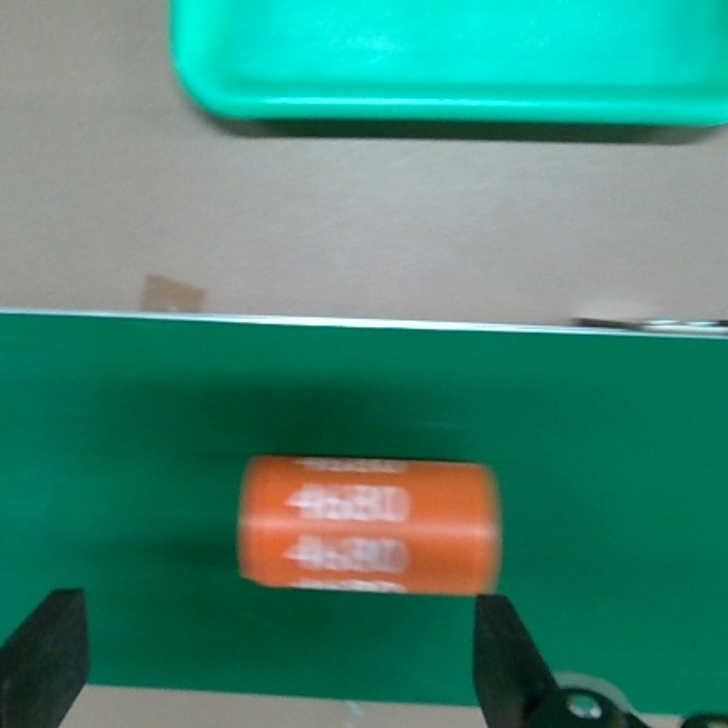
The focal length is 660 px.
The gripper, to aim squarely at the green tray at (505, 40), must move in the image up.
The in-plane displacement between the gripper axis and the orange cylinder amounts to 3 cm right and 1 cm up.
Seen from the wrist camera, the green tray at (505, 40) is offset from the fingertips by 9 cm right.
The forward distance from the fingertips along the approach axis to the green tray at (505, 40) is 15 cm.
